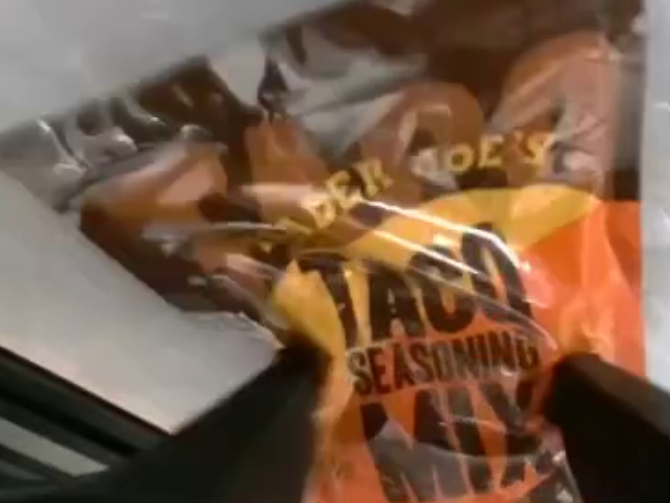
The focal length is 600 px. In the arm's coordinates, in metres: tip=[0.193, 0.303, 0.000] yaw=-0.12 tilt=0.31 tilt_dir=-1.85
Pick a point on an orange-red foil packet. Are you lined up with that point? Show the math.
Orange-red foil packet: at (430, 322)
Spot straight below the gripper: (437, 370)
Gap right in the image ≈ -0.002 m
Gap up in the image ≈ 0.017 m
Image right, in the arm's axes = (cos(yaw), sin(yaw)) = (cos(-0.12), sin(-0.12)) = (0.993, -0.120)
Image up, in the arm's axes = (-sin(yaw), cos(yaw)) = (0.120, 0.993)
Move = gap right × image right + gap up × image up = -0.002 × (0.993, -0.120) + 0.017 × (0.120, 0.993) = (0.000, 0.017) m
Target = tip + move = (0.193, 0.303) + (0.000, 0.017) = (0.193, 0.320) m
Distance to move = √(0.000² + 0.017²) = 0.017 m
Lined up (within 0.02 m)? 0.017 < 0.02, so yes
